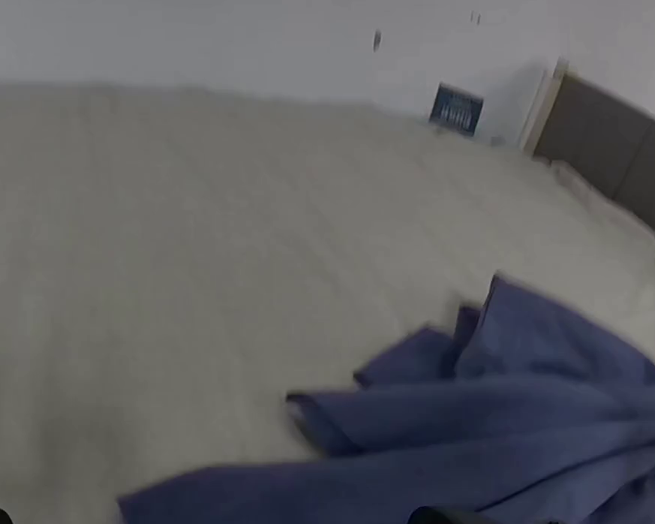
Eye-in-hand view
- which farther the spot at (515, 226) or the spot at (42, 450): The spot at (515, 226)
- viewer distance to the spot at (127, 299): 229 mm
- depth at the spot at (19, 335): 179 mm
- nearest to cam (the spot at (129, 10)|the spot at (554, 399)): The spot at (554, 399)
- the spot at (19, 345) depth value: 174 mm
